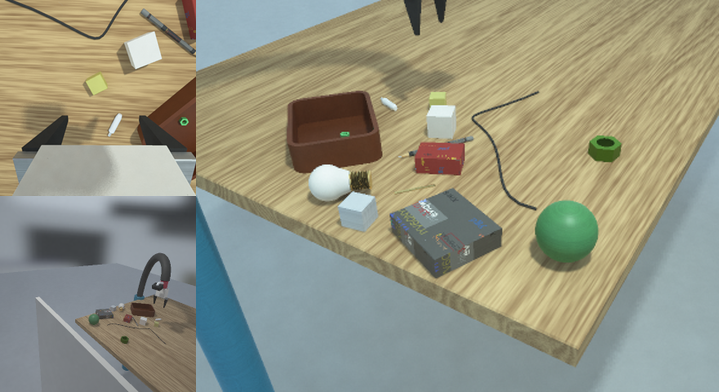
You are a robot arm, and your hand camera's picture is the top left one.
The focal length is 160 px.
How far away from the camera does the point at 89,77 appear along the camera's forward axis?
265mm

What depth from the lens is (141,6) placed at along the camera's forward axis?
0.752 ft

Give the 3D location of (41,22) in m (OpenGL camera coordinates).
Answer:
(-0.086, 0.116, -0.243)

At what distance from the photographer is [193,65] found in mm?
254

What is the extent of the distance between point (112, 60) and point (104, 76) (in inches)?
1.20

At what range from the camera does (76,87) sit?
10.86 inches

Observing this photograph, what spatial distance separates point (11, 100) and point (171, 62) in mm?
287

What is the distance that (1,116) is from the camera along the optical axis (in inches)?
11.93

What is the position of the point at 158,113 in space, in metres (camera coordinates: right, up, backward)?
(0.103, -0.027, -0.269)

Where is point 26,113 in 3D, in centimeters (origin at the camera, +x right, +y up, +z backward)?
(-13.4, -2.9, -29.8)

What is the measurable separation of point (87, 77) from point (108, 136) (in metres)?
0.117

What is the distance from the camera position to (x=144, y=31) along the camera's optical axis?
0.789 feet

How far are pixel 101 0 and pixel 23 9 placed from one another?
11.7cm

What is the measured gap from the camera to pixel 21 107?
29.4 centimetres

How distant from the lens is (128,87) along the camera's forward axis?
27.2 cm

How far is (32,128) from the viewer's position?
0.309 metres
